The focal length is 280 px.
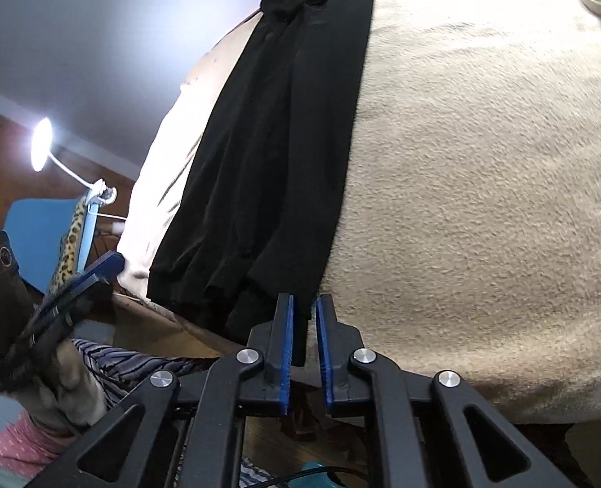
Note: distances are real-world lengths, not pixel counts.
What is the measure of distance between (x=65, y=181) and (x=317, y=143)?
5.199 feet

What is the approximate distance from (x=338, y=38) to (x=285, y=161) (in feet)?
0.41

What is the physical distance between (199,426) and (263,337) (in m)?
0.04

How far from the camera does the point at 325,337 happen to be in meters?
0.09

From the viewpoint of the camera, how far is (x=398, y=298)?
0.12 m

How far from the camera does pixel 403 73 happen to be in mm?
151

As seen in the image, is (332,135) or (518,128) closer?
(518,128)

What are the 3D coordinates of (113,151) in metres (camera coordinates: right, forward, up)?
(-1.047, 1.245, 0.515)

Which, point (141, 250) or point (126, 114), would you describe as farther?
point (126, 114)

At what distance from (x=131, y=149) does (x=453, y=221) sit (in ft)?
5.12

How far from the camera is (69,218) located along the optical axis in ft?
2.31

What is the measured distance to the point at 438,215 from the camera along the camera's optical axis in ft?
0.39

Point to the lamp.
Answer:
[41,143]

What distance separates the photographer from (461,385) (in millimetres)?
63

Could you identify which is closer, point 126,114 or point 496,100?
point 496,100

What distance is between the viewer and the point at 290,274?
6.00 inches

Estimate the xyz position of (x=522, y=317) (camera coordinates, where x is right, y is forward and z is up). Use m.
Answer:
(0.089, 0.083, -0.030)

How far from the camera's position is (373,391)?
67 mm
